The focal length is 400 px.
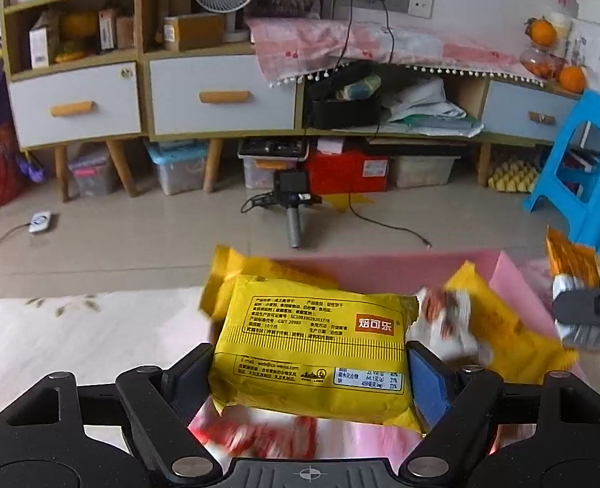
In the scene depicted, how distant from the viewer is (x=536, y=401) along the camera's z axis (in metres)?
0.079

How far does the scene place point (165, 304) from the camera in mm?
336

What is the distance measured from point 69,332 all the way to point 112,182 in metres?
0.904

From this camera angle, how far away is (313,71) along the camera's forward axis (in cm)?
93.9

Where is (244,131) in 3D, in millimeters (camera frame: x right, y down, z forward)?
(-146, -293, 1017)

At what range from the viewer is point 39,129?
2.881ft

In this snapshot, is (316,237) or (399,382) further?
(316,237)

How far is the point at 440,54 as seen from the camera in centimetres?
98.4

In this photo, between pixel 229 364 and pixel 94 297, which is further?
pixel 94 297

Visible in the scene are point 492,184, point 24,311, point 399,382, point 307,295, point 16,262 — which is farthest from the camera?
point 492,184

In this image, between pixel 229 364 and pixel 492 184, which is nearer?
pixel 229 364

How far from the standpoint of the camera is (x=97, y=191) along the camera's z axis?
3.546ft

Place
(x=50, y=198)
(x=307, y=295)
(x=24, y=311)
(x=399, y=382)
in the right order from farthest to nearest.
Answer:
(x=50, y=198), (x=24, y=311), (x=307, y=295), (x=399, y=382)

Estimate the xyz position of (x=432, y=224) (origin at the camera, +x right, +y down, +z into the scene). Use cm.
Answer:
(36.5, -5.5, 107.4)

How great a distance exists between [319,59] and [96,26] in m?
0.633

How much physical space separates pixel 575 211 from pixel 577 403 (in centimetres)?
114.2

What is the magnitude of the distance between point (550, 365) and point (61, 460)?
28.4 centimetres

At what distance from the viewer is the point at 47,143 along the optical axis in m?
0.909

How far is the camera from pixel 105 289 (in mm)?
818

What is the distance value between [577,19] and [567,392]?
1667mm

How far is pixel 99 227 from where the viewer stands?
0.984 metres

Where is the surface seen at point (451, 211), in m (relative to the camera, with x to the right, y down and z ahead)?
(0.451, -0.100, 1.141)

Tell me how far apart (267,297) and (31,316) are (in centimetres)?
29.0
